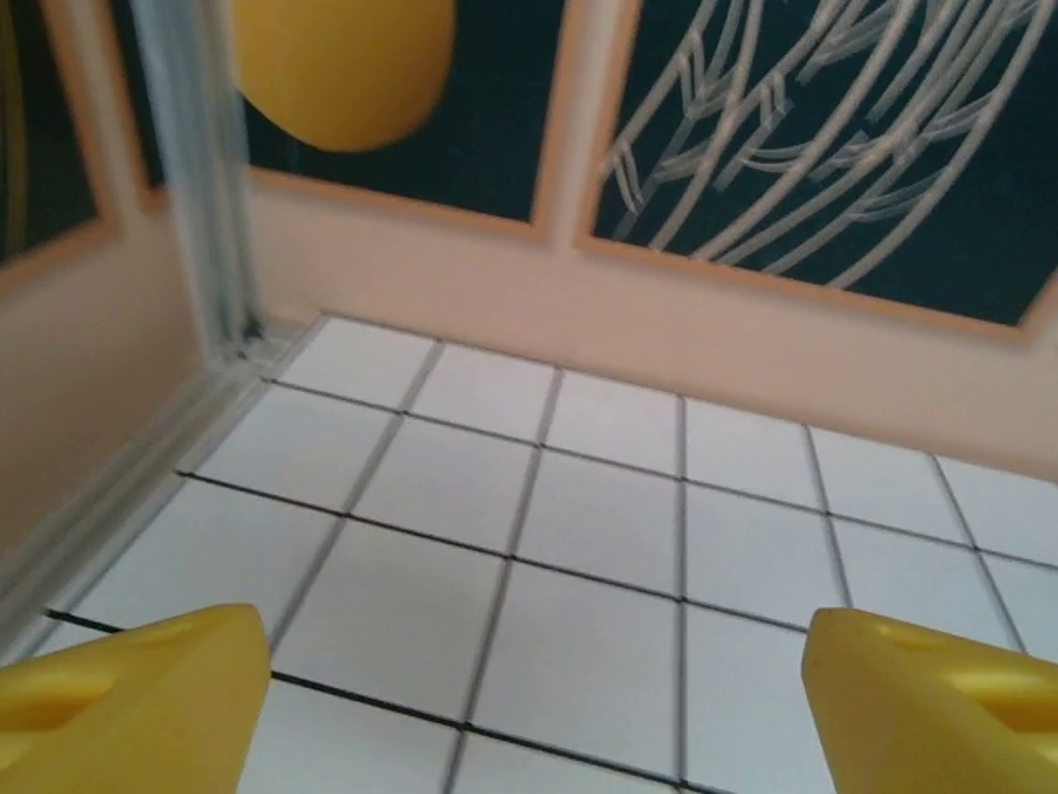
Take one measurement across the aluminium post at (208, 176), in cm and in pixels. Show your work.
True size ≈ 5.3 cm
Endpoints: (169, 185), (244, 169)
Apparent size = √((244 - 169)² + (185 - 169)²) = 77 px
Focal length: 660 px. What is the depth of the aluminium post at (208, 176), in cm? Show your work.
Depth = focal length · true size / apparent size = 660 · 5.3 / 77 = 45.4 cm
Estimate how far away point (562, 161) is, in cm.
44.2
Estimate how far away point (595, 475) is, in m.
0.44
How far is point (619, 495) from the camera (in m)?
0.43
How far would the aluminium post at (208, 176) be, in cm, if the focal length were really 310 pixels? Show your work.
Depth = focal length · true size / apparent size = 310 · 5.3 / 77 = 21.3 cm
